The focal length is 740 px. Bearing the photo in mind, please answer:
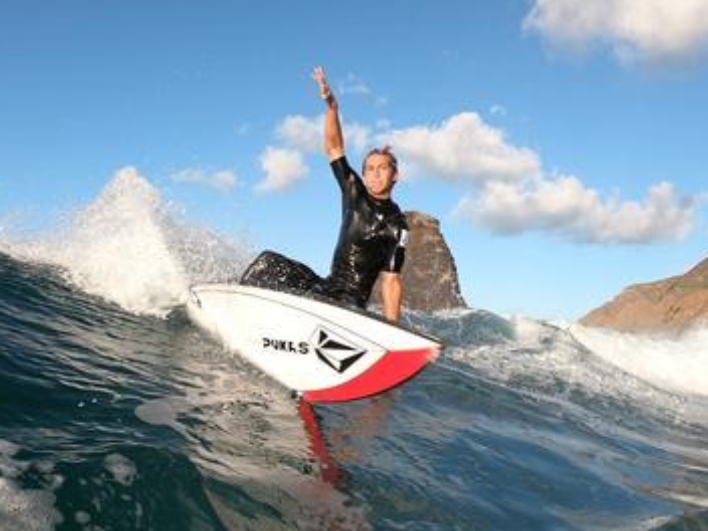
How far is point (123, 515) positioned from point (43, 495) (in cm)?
48

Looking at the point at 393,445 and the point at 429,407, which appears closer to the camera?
the point at 393,445

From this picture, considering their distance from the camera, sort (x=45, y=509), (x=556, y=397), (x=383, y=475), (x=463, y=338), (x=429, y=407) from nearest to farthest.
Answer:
(x=45, y=509) < (x=383, y=475) < (x=429, y=407) < (x=556, y=397) < (x=463, y=338)

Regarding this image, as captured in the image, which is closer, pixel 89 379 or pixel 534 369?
pixel 89 379

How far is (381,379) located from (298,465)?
195 cm

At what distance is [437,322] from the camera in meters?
24.7

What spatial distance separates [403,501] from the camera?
226 inches

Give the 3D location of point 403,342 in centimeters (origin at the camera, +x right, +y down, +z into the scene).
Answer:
(50, 81, 761)

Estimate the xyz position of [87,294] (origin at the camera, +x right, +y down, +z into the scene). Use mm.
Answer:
(-4428, 495, 11992)

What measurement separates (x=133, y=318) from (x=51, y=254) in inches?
157

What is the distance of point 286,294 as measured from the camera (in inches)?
329

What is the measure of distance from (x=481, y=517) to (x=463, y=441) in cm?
246

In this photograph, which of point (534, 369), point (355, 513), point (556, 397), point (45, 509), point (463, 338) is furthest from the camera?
point (463, 338)

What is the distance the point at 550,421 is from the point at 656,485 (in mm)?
3028

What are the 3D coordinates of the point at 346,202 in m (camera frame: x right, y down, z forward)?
(-0.10, -0.79, 9.35)

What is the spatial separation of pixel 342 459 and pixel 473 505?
1218mm

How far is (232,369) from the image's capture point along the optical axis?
915 centimetres

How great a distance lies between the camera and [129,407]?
21.5ft

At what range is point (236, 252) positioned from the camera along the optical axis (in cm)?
1664

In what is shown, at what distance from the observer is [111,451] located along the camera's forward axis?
507cm

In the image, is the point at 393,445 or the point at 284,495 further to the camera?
the point at 393,445

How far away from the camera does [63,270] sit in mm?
13213

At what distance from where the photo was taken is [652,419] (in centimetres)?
1270
